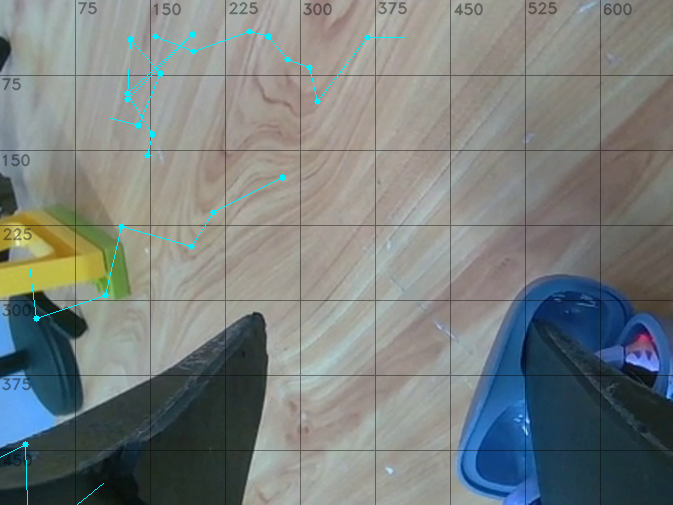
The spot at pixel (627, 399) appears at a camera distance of 94 mm.
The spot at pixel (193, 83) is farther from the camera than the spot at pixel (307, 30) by 65 mm.
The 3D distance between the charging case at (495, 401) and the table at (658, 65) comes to 79 mm.
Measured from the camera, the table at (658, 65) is 129 mm away.
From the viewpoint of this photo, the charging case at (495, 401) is 147 mm away.
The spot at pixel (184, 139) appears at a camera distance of 294 mm.
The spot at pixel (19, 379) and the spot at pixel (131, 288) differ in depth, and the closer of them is the spot at pixel (131, 288).
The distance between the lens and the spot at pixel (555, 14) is 144 mm.
